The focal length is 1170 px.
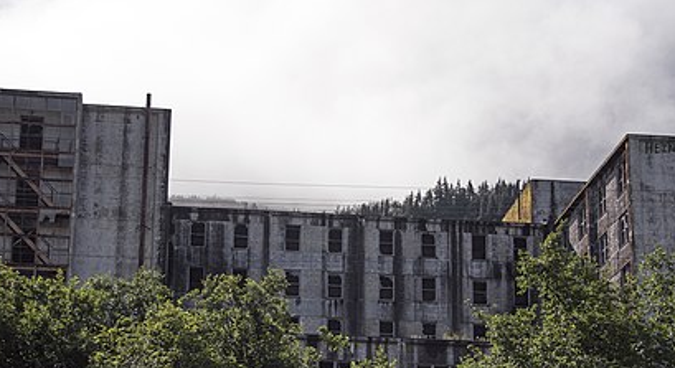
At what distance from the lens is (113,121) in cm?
7062

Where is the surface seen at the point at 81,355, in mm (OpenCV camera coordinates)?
(-8678, 5823, 39754)

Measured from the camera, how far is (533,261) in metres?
38.1

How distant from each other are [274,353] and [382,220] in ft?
120

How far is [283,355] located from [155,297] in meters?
6.85

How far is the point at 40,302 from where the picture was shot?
4125 centimetres

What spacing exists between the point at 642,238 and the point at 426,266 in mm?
15537

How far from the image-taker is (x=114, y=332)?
4078 centimetres

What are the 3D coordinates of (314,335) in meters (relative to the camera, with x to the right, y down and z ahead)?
(-1.27, 8.37, 64.61)

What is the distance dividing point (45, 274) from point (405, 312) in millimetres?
22643

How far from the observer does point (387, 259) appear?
248 ft

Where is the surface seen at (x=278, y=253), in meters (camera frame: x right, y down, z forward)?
(-3.79, 4.42, 74.71)

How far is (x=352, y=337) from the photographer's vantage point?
6448 cm

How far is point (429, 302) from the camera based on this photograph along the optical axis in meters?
75.5

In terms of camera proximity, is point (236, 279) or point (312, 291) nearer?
point (236, 279)

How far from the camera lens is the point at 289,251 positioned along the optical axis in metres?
74.9

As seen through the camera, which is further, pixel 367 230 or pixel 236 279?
pixel 367 230

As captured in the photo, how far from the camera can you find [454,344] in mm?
65415

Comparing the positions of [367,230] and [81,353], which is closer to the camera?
[81,353]

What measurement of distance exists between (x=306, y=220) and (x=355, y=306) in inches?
251

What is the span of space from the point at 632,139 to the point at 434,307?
56.5 ft
